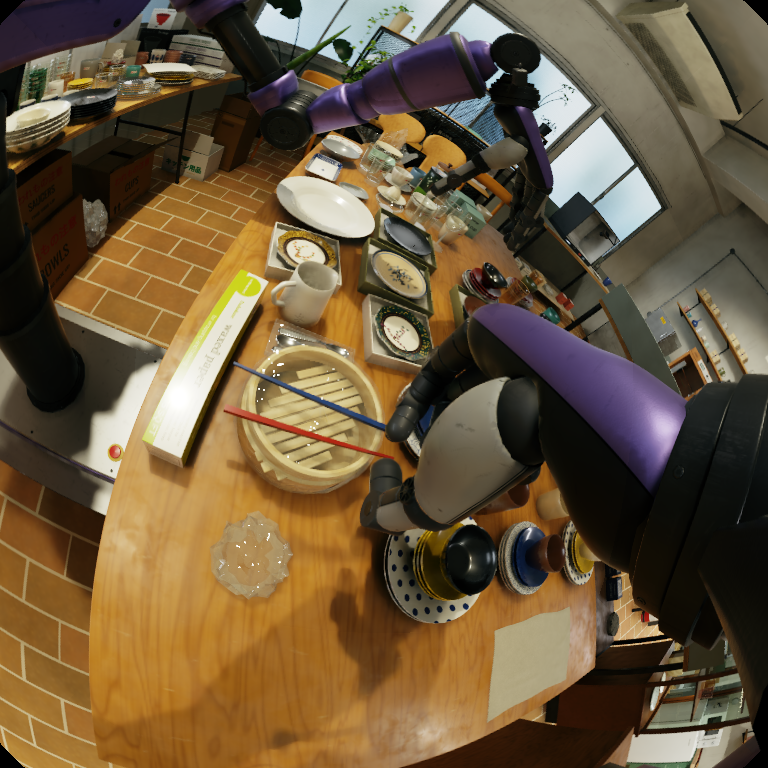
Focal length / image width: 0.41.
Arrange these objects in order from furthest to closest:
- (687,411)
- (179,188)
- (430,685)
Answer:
1. (179,188)
2. (430,685)
3. (687,411)

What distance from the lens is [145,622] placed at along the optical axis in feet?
0.70

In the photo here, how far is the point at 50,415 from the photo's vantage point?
1.609ft

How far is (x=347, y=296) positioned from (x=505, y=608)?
27.64 inches

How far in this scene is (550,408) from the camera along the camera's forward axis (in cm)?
10.4

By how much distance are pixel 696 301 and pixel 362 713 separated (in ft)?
16.44

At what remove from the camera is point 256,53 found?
0.32 metres

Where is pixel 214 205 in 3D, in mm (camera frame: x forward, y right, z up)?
(1494, -1011, 1064)

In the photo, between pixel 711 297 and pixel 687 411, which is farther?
pixel 711 297

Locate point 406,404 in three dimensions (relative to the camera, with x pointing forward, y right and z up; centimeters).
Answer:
(28.7, 2.0, -1.9)

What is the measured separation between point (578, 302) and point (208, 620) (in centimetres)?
530.2

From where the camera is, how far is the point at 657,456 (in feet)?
0.20

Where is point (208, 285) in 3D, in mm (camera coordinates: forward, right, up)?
(468, -300, 169)

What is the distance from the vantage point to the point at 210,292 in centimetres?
46.4

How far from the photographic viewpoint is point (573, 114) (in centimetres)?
202.0

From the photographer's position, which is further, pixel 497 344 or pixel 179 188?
pixel 179 188

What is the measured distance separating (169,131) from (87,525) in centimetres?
199.0

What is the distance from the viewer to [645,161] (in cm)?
212.9

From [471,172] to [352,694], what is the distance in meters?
0.84

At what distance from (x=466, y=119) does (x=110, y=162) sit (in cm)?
309.9

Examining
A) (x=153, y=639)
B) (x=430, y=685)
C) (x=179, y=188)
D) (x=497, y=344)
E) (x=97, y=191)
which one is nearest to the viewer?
(x=497, y=344)

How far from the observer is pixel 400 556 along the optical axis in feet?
1.33

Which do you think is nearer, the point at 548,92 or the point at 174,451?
the point at 174,451
